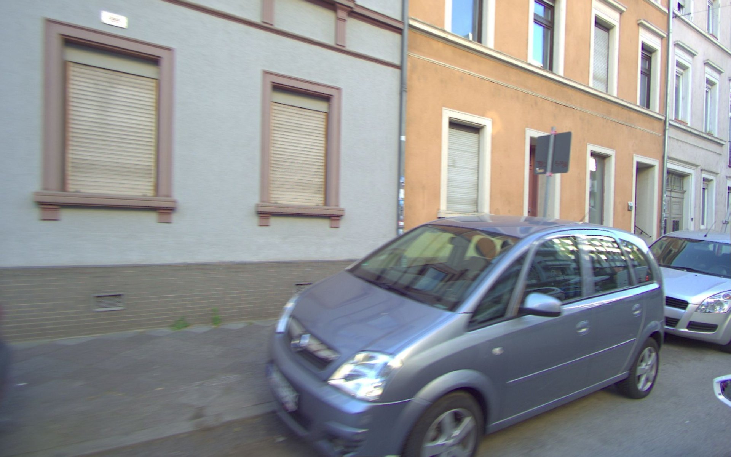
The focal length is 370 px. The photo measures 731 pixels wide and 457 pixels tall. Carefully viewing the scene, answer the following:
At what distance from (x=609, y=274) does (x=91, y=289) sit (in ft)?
18.4

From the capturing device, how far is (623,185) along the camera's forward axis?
11007mm

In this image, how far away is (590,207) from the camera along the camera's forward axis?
10906 mm

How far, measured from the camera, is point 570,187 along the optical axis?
9594 mm

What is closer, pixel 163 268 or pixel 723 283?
pixel 163 268

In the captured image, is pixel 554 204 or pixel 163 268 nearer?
pixel 163 268

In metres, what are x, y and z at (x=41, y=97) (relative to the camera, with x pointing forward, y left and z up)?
(4.20, 3.66, 1.44)

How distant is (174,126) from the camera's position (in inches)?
194

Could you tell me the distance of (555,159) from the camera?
581cm

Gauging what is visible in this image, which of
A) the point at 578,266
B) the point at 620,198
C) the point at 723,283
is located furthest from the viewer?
the point at 620,198

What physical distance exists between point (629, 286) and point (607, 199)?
8453mm

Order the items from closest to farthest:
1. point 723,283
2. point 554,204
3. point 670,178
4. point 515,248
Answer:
point 515,248 < point 723,283 < point 554,204 < point 670,178

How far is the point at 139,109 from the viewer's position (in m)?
4.85

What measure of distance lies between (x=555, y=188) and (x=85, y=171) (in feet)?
30.7

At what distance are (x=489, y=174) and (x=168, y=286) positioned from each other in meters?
6.38

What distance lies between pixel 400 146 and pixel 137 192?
4.11m

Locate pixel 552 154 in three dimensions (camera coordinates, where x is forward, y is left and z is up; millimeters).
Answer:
(5813, -2859, 1152)

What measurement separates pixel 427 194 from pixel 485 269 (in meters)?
4.76

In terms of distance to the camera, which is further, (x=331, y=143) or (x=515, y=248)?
(x=331, y=143)

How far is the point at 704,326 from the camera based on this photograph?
16.9ft

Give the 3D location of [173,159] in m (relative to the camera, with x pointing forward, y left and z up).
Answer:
(4.92, 2.56, 0.90)

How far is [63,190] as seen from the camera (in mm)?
4263

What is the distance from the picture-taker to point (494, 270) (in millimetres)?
2539
